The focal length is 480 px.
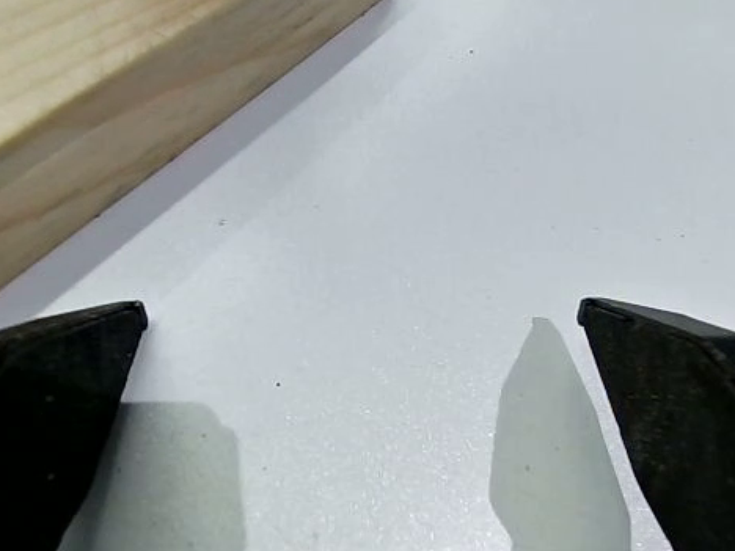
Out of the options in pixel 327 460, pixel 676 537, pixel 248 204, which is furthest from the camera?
pixel 248 204

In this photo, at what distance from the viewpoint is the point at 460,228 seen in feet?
0.400

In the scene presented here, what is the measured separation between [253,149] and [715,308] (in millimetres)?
122

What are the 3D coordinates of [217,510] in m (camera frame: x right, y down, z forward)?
(-0.027, 0.043, 0.085)

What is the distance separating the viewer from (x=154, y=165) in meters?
0.121

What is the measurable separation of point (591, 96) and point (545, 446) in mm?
109

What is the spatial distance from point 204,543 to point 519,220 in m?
0.101

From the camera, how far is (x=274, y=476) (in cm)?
8.9

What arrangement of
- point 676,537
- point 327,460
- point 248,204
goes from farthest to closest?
point 248,204 → point 327,460 → point 676,537

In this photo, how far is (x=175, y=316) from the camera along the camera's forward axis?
4.06 inches

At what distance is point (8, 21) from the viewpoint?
0.104 meters

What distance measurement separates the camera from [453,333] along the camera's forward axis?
0.107m

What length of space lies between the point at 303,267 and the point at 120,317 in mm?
42

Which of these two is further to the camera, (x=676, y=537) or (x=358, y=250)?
(x=358, y=250)

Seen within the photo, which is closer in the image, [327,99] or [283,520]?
[283,520]

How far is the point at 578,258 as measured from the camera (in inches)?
4.77

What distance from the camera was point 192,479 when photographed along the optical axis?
0.088 meters

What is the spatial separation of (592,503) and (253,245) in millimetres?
90

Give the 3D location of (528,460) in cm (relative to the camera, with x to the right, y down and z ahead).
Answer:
(3.2, 3.7, 9.6)

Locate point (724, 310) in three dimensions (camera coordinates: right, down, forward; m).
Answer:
(0.085, 0.008, 0.117)

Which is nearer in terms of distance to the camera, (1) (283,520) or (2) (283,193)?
(1) (283,520)

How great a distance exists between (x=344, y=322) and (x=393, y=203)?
0.036 meters

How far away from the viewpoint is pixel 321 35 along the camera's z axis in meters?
0.152
